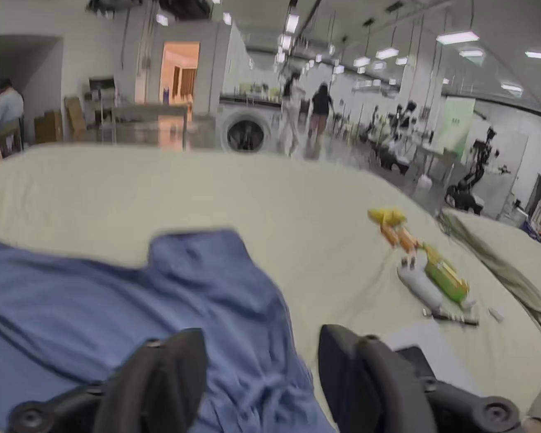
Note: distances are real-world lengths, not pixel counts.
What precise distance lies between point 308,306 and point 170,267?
0.717 ft

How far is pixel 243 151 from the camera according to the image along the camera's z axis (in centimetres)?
223.2

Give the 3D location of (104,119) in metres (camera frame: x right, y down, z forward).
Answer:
(-4.138, -2.497, 4.609)

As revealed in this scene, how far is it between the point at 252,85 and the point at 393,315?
8.179m

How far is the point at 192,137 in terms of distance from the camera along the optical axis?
4266mm

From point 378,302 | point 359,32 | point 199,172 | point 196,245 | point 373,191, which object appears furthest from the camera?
point 359,32

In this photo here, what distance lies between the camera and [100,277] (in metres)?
0.293

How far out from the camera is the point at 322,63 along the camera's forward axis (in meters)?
6.828

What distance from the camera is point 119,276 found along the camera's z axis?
0.979 ft

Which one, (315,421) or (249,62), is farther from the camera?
(249,62)

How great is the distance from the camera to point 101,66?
424.4 centimetres

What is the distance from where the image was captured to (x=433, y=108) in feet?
17.556

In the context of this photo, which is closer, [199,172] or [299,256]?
[299,256]

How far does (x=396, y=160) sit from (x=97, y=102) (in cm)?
707.4

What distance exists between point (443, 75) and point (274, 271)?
798.4 cm

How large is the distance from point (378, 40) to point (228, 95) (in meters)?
7.775

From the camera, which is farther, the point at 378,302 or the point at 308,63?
the point at 308,63

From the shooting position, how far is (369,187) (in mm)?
931

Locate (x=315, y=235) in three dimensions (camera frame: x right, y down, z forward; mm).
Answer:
(99, 41, 511)

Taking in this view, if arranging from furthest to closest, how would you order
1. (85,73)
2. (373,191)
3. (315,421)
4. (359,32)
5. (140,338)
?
(359,32)
(85,73)
(373,191)
(140,338)
(315,421)

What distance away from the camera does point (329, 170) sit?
1.033m

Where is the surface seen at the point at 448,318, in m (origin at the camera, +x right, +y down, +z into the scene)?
(0.320, 0.178, 0.314)

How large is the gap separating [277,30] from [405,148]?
5666 millimetres
